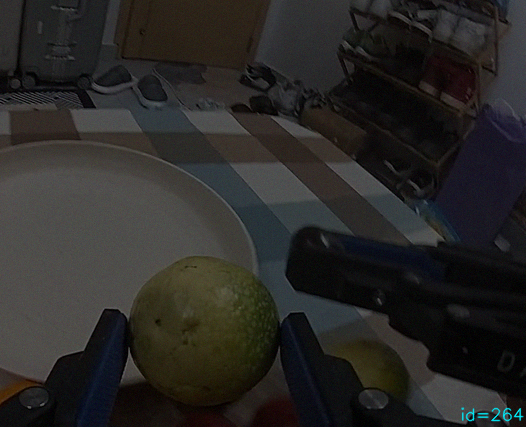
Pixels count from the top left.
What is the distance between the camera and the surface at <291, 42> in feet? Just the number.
7.5
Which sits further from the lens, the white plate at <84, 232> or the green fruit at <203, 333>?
white plate
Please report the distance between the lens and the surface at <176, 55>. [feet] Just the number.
7.3
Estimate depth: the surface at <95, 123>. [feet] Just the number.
1.2
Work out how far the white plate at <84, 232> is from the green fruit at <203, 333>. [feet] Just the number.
0.5
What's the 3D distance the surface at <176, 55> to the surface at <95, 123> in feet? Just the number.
6.8
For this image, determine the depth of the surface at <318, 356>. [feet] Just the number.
0.3
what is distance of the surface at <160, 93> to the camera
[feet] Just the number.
5.2
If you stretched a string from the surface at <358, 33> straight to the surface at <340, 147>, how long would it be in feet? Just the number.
1.8
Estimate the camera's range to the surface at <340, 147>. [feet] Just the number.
5.2
